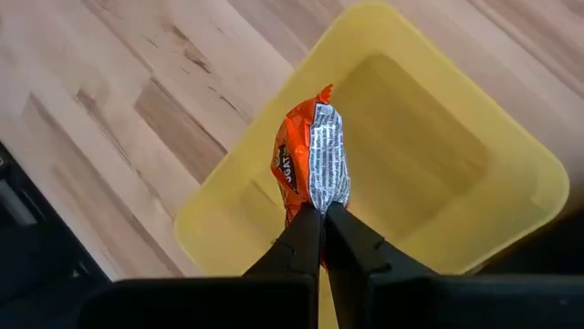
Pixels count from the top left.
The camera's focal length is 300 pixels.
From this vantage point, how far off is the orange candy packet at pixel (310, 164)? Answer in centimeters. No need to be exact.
11

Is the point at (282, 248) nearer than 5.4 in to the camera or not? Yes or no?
yes

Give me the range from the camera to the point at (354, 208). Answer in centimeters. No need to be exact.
22

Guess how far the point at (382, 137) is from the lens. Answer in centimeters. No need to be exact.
20

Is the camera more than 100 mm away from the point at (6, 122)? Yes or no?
yes

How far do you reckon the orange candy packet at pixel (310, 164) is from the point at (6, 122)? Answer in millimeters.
425

